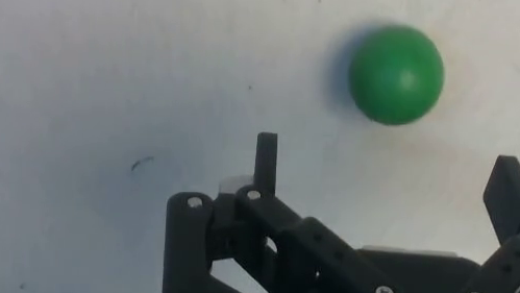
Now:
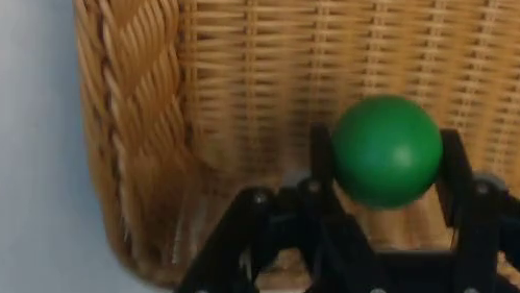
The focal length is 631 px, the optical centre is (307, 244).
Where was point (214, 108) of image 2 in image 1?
out of view
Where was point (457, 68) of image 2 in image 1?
out of view
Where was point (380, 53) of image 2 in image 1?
out of view
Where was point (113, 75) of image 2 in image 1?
out of view
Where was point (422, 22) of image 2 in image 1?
out of view
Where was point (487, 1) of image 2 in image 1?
out of view
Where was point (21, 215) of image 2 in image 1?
out of view
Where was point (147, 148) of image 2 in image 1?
out of view
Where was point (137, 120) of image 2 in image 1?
out of view
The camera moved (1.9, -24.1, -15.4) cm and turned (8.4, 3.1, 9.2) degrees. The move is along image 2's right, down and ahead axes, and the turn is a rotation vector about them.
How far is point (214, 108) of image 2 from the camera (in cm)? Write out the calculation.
Same point in image 1: out of view, so can't triangulate
Estimated depth ≈ 28.6 cm
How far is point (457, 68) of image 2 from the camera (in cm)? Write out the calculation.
Same point in image 1: out of view, so can't triangulate
Estimated depth ≈ 29.9 cm
